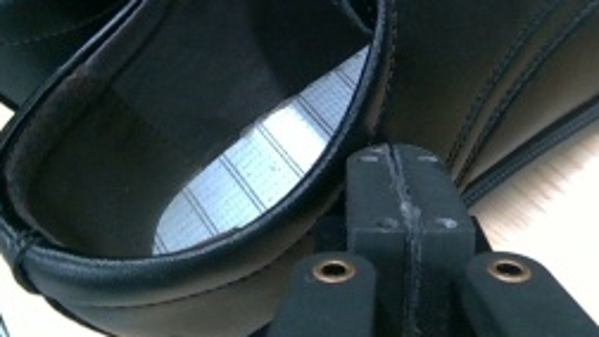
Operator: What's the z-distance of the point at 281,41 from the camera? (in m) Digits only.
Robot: 0.199
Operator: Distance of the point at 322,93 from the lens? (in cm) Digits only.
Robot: 20.2
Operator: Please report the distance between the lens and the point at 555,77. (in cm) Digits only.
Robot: 12.6
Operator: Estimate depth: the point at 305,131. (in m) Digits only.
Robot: 0.199
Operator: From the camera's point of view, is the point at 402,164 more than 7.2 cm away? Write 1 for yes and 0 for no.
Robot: 1
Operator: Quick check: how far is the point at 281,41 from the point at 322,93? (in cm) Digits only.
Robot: 2.5
